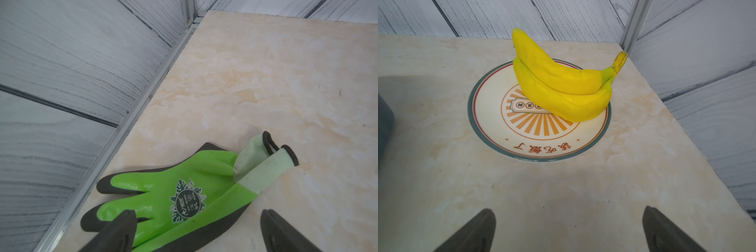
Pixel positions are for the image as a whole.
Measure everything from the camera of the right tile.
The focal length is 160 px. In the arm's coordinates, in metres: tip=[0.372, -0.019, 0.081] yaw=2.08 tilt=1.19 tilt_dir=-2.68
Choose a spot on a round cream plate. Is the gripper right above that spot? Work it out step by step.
Round cream plate: at (543, 142)
Where the gripper would land: (561, 231)
Gap right in the picture ≈ -0.028 m
Gap up in the picture ≈ 0.084 m
Picture right, in the arm's axes = (cos(yaw), sin(yaw)) = (cos(2.08), sin(2.08)) = (-0.487, 0.873)
Picture up, in the arm's axes = (-sin(yaw), cos(yaw)) = (-0.873, -0.487)
Move = gap right * picture right + gap up * picture up = -0.028 * (-0.487, 0.873) + 0.084 * (-0.873, -0.487) = (-0.060, -0.065) m
New position = tip + move = (0.372, -0.019) + (-0.060, -0.065) = (0.312, -0.084) m
Distance to move = sqrt((-0.060)^2 + (-0.065)^2) = 0.088 m
Lined up (within 0.02 m)? 0.088 >= 0.02, so no
